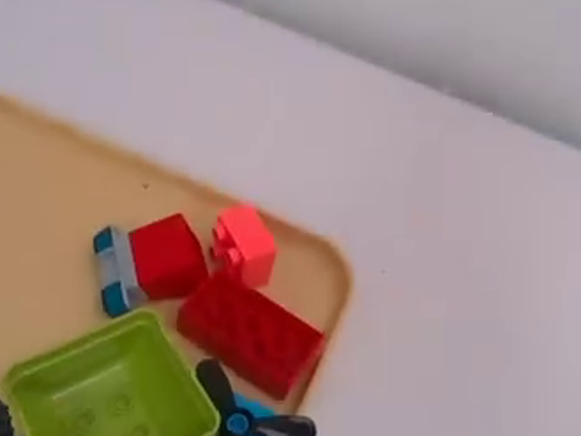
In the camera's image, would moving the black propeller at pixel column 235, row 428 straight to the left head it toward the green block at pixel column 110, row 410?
yes
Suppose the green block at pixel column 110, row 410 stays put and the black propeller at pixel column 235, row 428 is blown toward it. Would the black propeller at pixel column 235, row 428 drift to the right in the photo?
no
